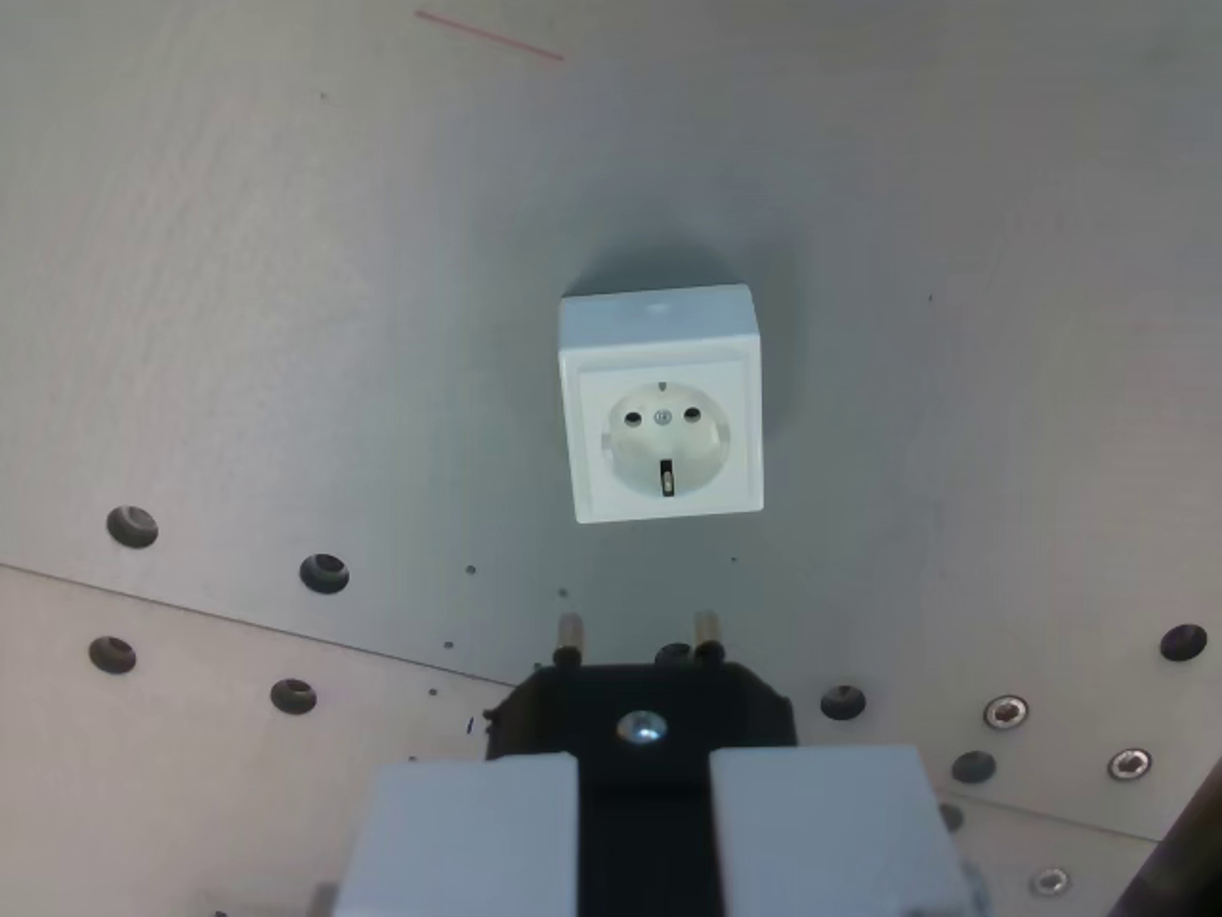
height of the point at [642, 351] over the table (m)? About 0.046 metres
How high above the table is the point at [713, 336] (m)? About 0.042 metres
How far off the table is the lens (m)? About 0.368 metres
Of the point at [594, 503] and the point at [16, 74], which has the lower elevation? The point at [16, 74]
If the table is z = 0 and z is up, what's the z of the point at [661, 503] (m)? About 0.048 metres
